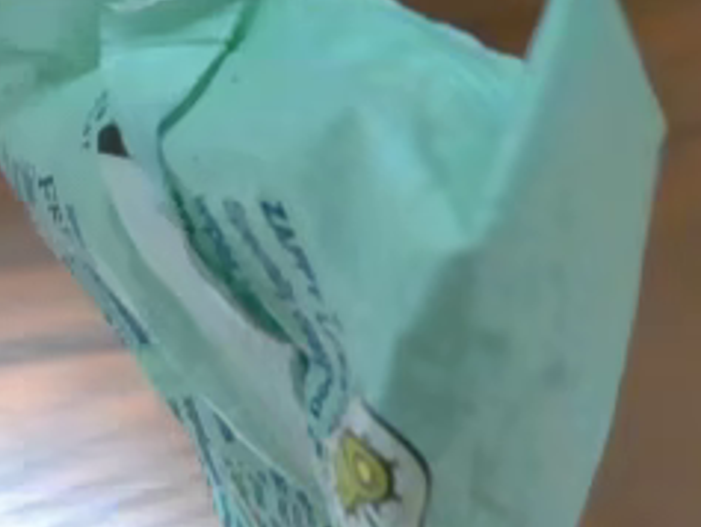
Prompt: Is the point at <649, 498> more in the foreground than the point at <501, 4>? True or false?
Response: False

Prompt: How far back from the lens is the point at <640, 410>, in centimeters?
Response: 20

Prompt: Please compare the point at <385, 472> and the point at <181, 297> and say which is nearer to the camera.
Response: point at <385, 472>

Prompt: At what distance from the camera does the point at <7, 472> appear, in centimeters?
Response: 15

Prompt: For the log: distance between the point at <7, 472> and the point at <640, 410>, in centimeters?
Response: 13

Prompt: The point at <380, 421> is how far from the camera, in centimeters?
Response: 7

